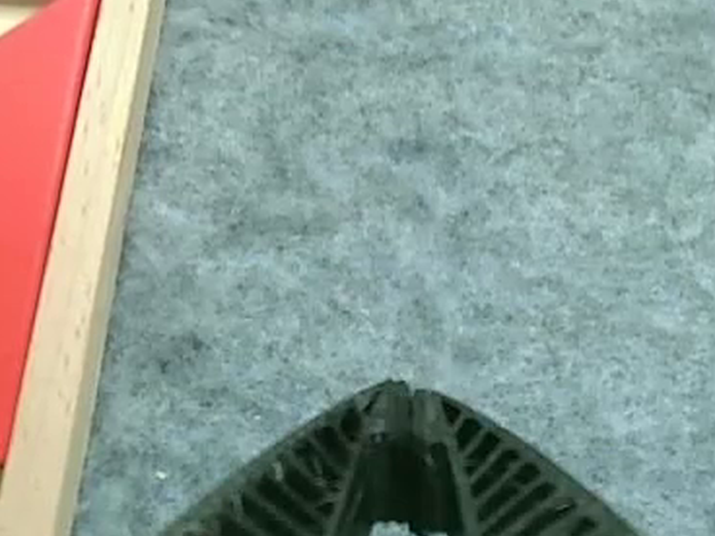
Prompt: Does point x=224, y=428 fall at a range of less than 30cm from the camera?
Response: yes

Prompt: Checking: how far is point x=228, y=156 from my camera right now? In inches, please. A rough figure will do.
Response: I'd estimate 7in.

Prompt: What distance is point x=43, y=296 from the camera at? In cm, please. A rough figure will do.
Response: I'd say 16cm.

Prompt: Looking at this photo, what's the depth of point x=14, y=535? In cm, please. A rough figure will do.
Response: Depth: 15cm.

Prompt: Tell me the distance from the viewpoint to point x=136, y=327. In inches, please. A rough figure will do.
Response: Point x=136, y=327 sits about 7in away.

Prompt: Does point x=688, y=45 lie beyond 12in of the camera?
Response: no

